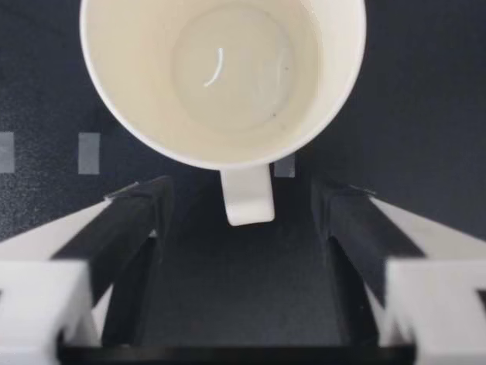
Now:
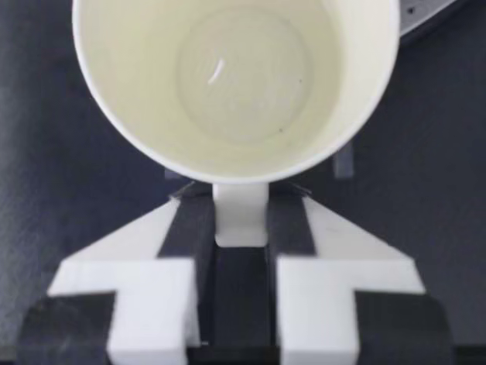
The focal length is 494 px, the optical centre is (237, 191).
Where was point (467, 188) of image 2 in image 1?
[427, 10]
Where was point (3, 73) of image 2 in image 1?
out of view
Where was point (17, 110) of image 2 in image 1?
out of view
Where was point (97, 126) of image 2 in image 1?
out of view
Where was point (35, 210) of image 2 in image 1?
out of view
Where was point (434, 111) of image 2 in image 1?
out of view
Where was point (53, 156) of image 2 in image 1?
out of view
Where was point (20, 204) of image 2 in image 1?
out of view
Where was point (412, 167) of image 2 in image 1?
out of view
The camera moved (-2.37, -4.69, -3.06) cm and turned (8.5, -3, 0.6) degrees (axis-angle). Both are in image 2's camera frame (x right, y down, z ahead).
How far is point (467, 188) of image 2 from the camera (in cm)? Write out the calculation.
Same point in image 1: (427, 10)
Lens distortion: small
Corrected for the turn = (427, 10) rotated by (-8.5, 3, -0.6) degrees = (447, 84)
Parallax in y = 84 - 188 = -104 px
Pixels from centre = 84 - 191 = -107 px
Depth = (focal length · move down - pixels from centre · move ahead) / parallax = (494 · (-4.69) - (-107) · (-3.06)) / (-104) = (-2316.86 - 327.42) / (-104) = -2644.28 / (-104) = 25.4 cm
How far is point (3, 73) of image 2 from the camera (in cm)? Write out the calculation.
Same point in image 1: out of view, so can't triangulate
Depth by eye ≈ 27.1 cm
